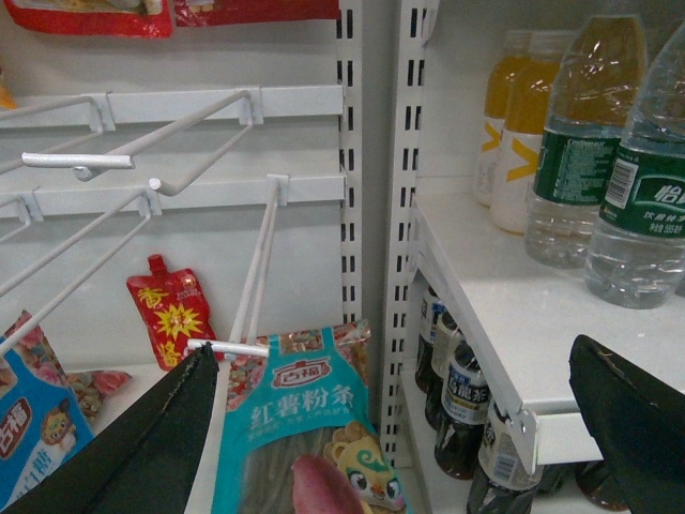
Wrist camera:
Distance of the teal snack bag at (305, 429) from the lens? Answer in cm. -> 46 cm
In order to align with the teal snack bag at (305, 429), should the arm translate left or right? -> left
